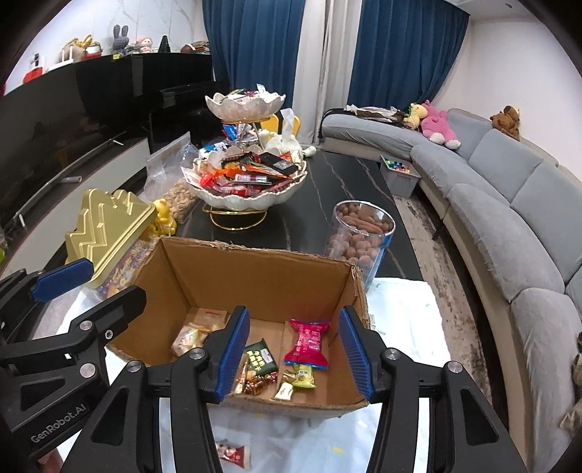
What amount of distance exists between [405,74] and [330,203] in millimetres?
2403

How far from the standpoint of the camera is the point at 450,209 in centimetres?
100.6

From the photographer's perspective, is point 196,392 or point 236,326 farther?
point 236,326

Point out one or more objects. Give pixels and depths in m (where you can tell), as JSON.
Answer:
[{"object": "pink packet", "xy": [307, 344], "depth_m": 0.270}, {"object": "green-yellow candy", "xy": [304, 377], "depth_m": 0.253}, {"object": "red snack", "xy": [233, 453]}, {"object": "open cardboard box", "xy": [255, 280], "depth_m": 0.265}, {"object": "dark green packet", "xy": [259, 358], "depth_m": 0.272}]

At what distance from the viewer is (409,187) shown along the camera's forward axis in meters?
1.475

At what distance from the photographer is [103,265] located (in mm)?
253

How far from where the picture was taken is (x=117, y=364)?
0.237 metres

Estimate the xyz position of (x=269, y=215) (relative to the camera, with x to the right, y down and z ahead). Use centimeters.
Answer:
(-6.2, -8.4, 54.5)

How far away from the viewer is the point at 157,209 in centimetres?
41.3

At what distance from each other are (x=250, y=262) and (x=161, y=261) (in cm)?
11.5

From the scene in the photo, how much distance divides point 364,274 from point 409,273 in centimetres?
17.2

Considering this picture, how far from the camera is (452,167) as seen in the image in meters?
1.093

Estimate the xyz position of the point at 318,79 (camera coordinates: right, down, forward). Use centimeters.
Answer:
(25.1, -178.8, 184.4)

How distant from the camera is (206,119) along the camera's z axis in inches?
65.55

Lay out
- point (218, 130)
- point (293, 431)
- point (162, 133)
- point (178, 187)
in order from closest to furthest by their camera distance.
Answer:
point (293, 431)
point (178, 187)
point (162, 133)
point (218, 130)

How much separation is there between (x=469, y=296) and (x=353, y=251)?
1.026m

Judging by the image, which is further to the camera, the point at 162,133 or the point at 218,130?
the point at 218,130

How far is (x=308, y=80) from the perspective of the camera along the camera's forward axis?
6.128ft
